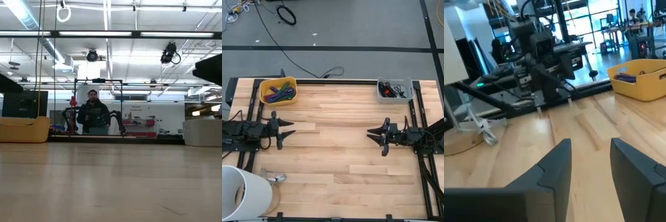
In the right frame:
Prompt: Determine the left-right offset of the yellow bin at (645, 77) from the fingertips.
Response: Right by 17.2 cm.

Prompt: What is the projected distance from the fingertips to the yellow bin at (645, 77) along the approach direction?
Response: 41.0 cm.

